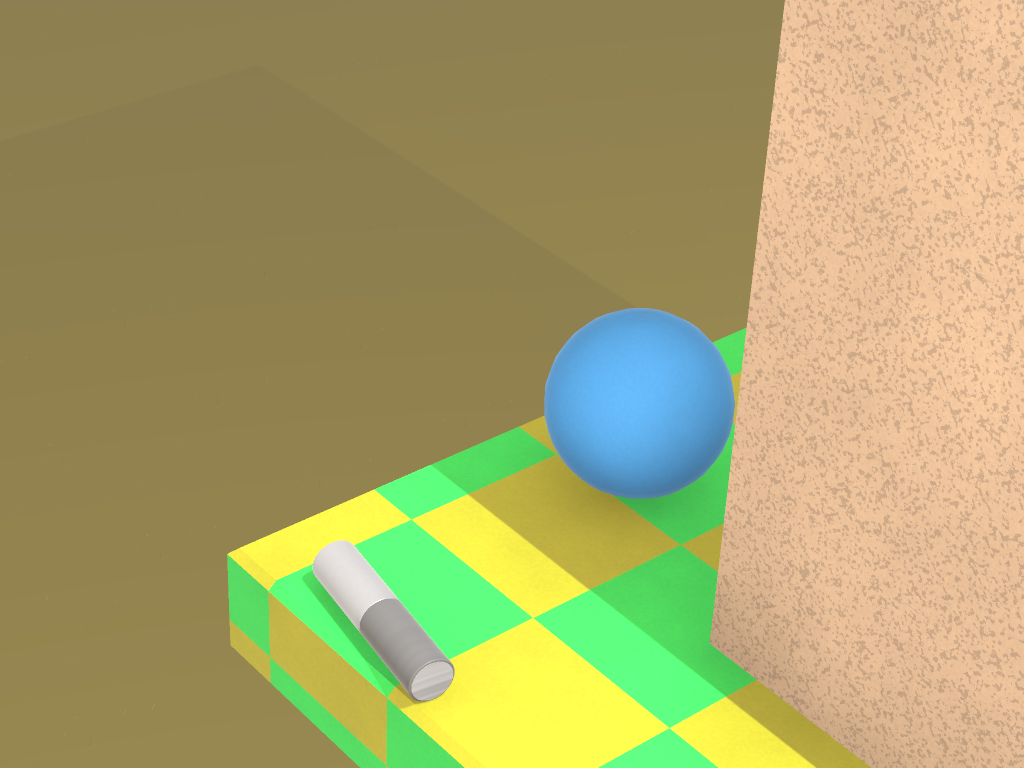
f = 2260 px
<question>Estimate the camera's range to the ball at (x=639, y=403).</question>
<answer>0.486 metres</answer>
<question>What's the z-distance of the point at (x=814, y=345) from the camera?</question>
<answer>0.415 metres</answer>
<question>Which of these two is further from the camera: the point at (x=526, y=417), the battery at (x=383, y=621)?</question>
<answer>The point at (x=526, y=417)</answer>
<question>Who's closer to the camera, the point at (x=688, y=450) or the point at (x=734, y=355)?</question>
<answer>The point at (x=688, y=450)</answer>
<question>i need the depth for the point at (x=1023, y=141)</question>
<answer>0.360 metres</answer>
